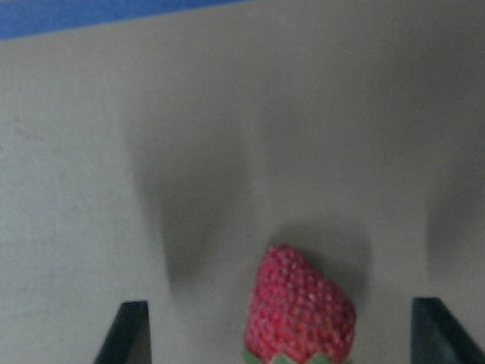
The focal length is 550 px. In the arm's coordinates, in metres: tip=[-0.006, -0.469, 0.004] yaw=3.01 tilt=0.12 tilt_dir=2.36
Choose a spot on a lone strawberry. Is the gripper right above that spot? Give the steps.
Lone strawberry: pixel (301, 317)
Going straight down, the gripper lands at: (278, 322)
Gap right in the picture ≈ 0.005 m
Gap up in the picture ≈ 0.009 m
Picture right, in the arm's axes = (cos(yaw), sin(yaw)) = (cos(3.01), sin(3.01)) = (-0.991, 0.131)
Picture up, in the arm's axes = (-sin(yaw), cos(yaw)) = (-0.131, -0.991)
Move = gap right × picture right + gap up × picture up = 0.005 × (-0.991, 0.131) + 0.009 × (-0.131, -0.991) = (-0.006, -0.008) m
New position = tip + move = (-0.006, -0.469) + (-0.006, -0.008) = (-0.012, -0.477) m
Length of the move = √((-0.006)² + (-0.008)²) = 0.010 m
Lined up (within 0.02 m)? 0.010 < 0.02, so yes
